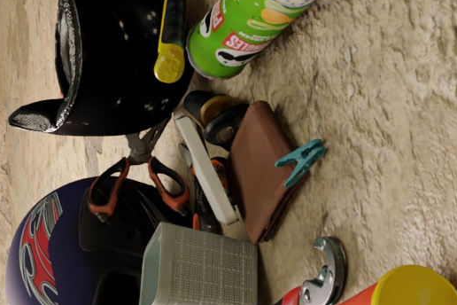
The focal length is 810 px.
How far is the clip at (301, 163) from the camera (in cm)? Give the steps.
Opposite edges: (277, 167), (321, 139)
Physical size across the view: about 4.8 cm
Size in pixels = sqrt((321 - 277)^2 + (167 - 139)^2) = 52 px
Depth = focal length * physical size / size in pixels = 810 * 4.8 / 52 = 74.8 cm
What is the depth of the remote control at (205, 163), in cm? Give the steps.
Opposite edges: (178, 113), (231, 224)
Physical size across the view: about 13.2 cm
Size in pixels = sqrt((231 - 178)^2 + (224 - 113)^2) = 123 px
Depth = focal length * physical size / size in pixels = 810 * 13.2 / 123 = 86.9 cm
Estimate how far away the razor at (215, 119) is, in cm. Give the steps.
Opposite edges: (182, 104), (239, 127)
Physical size across the view: about 7.1 cm
Size in pixels = sqrt((239 - 182)^2 + (127 - 104)^2) = 61 px
Depth = focal length * physical size / size in pixels = 810 * 7.1 / 61 = 94.3 cm
